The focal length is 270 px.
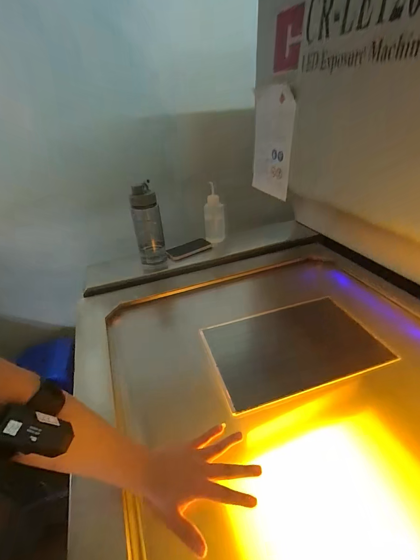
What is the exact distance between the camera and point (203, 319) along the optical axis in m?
0.873

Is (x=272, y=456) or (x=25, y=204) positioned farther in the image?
(x=25, y=204)

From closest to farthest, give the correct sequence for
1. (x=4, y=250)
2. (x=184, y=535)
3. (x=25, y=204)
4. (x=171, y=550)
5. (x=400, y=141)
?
(x=184, y=535), (x=171, y=550), (x=400, y=141), (x=25, y=204), (x=4, y=250)

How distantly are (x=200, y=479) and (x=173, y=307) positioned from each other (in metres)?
0.507

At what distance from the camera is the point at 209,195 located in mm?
962

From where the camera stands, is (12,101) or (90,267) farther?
(90,267)

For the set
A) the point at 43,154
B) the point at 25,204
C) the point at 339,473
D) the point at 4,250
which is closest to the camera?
the point at 339,473

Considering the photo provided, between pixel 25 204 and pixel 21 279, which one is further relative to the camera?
pixel 21 279

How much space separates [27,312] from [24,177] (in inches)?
31.14

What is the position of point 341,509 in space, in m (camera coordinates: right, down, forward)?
(0.276, 0.483, 0.566)

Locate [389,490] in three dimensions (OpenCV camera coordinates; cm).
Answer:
(38.0, 44.5, 56.9)

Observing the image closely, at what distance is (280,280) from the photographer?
0.868 m

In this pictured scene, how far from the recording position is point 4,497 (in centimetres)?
56.1

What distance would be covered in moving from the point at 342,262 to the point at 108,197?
3.164 feet

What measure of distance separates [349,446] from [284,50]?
3.308 ft

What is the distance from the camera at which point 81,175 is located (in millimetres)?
1077

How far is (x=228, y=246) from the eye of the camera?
1341 millimetres

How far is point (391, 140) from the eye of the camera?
74.4 centimetres

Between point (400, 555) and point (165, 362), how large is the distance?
65.9 centimetres

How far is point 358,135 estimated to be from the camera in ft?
2.386

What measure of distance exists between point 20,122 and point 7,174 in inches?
12.15

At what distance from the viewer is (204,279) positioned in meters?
0.867

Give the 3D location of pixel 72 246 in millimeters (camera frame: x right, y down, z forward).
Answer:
(-699, -170, 1369)
